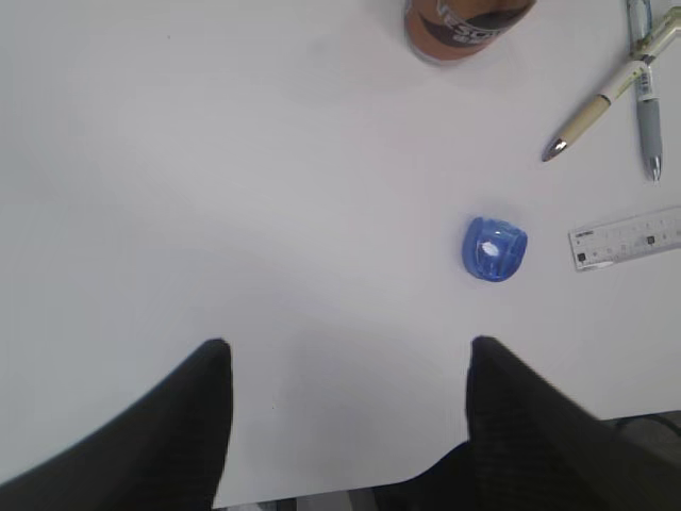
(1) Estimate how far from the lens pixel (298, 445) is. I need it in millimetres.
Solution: 344 millimetres
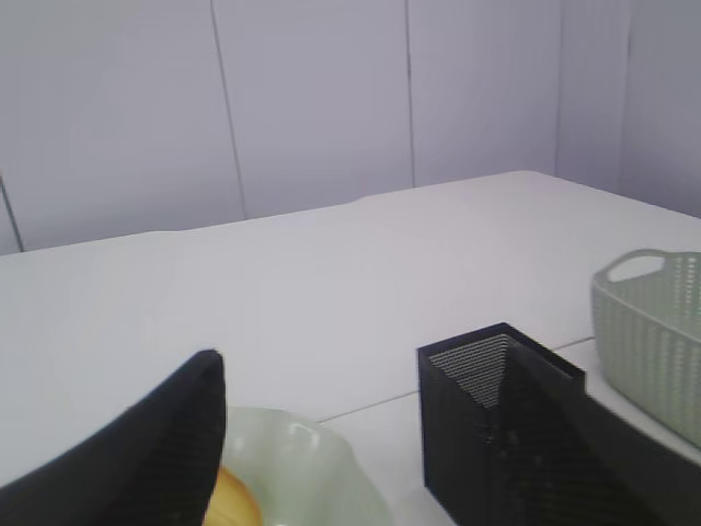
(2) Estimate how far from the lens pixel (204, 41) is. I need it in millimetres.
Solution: 931 millimetres
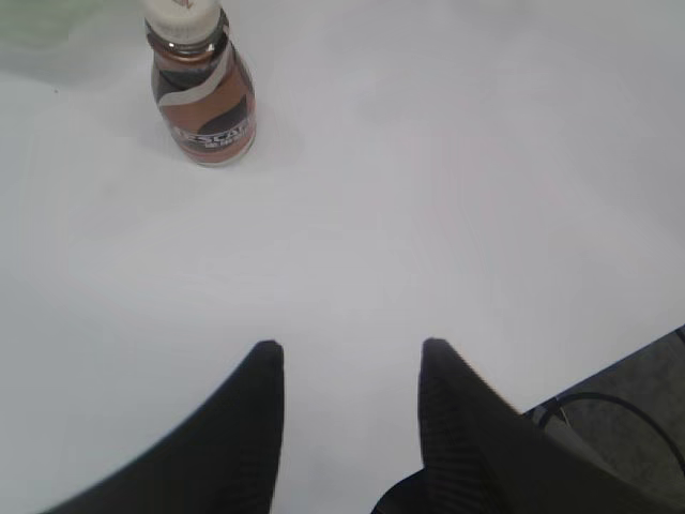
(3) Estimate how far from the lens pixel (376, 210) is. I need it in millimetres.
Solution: 389 millimetres
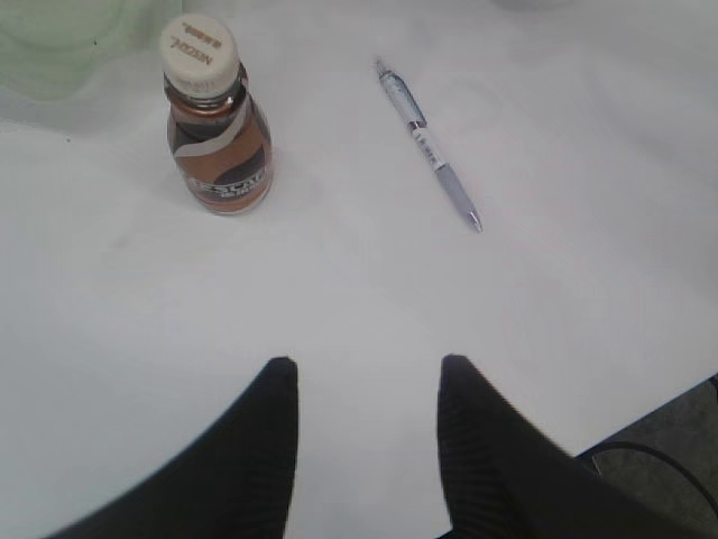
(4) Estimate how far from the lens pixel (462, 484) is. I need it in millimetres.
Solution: 98 millimetres
